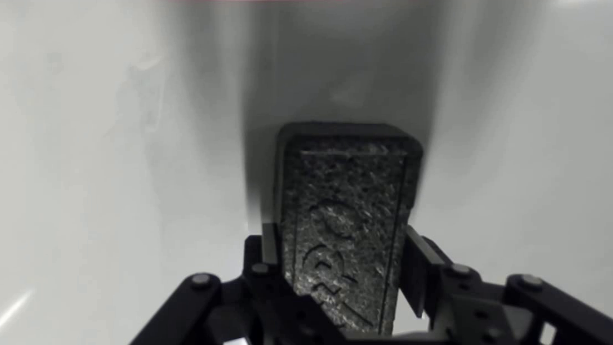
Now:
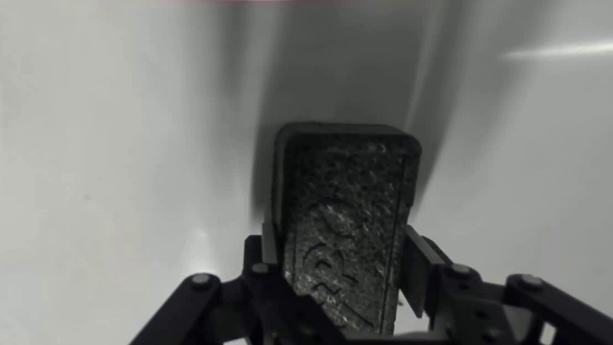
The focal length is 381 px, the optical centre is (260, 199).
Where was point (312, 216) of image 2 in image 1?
moved
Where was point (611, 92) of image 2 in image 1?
out of view
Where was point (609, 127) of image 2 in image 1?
out of view
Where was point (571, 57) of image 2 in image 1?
out of view
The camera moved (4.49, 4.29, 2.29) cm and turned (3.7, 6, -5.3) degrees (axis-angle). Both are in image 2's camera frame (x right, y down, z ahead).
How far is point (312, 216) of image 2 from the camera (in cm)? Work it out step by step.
Same point in image 1: it moved, so can't triangulate
Depth by eye ≈ 14.3 cm
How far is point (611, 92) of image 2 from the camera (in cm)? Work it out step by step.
Same point in image 1: out of view, so can't triangulate
Depth by eye ≈ 15.9 cm
